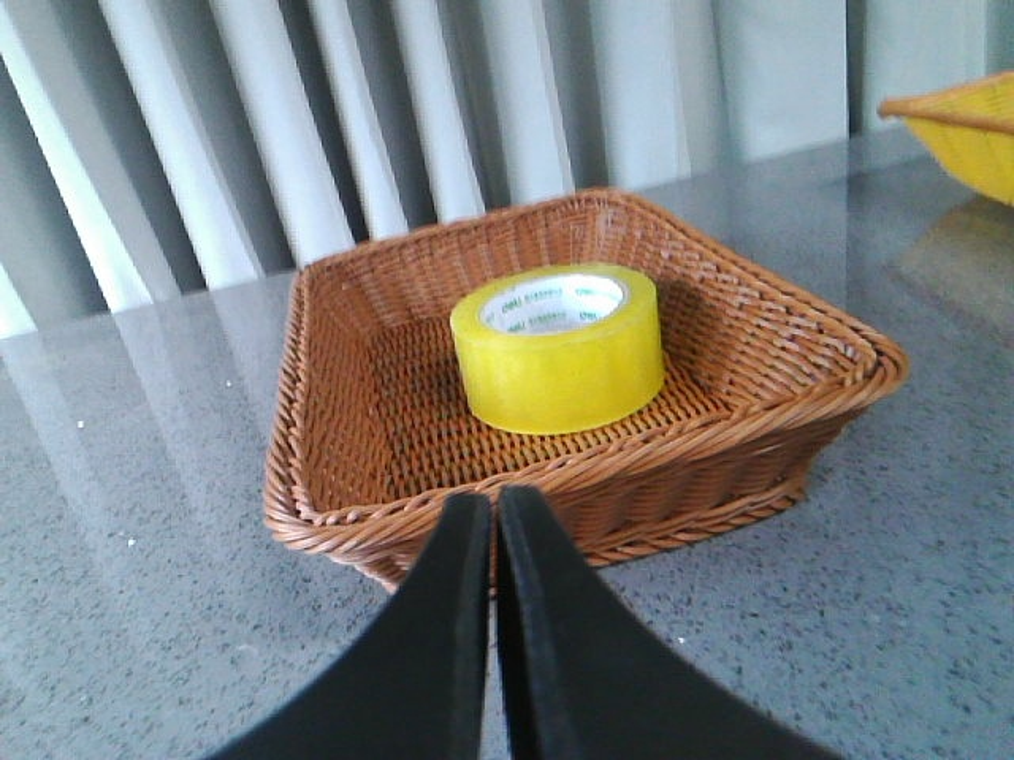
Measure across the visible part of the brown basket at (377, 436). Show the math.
Physical size ≈ 23.9 cm
Edge pixels: (270, 451), (852, 319)
Size in the image = √((852 − 270)² + (451 − 319)²) = 597 px
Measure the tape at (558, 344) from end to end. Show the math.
Physical size ≈ 10.3 cm
Edge pixels: (458, 360), (659, 338)
Size in the image = √((659 − 458)² + (360 − 338)²) = 202 px
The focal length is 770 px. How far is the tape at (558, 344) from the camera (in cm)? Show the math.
Depth = focal length × physical size ÷ size in the image = 770 × 10.3 ÷ 202 = 39.3 cm
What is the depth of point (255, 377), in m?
0.540
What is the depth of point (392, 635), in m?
0.075
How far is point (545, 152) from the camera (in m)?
0.761
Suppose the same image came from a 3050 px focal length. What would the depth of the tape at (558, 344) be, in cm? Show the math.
Depth = focal length × physical size ÷ size in the image = 3050 × 10.3 ÷ 202 = 155.5 cm
